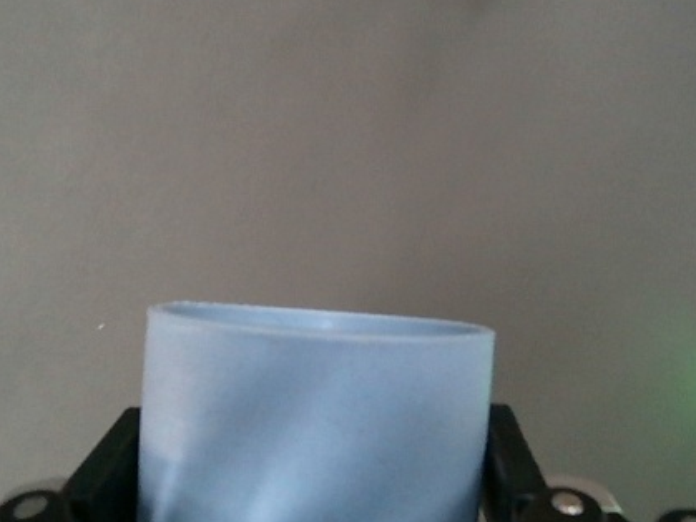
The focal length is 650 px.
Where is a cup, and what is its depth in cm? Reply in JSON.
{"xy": [314, 439], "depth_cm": 10.6}
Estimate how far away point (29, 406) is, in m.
0.590
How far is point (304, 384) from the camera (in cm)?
10.6
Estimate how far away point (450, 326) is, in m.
0.156
